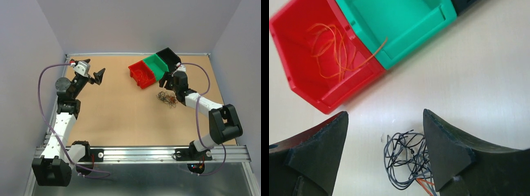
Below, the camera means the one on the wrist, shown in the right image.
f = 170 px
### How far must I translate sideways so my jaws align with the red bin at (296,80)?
Something like 0.131 meters left.

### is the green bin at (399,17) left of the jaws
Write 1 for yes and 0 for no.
0

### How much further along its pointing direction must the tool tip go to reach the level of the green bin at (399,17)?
0.191 meters along the approach axis.

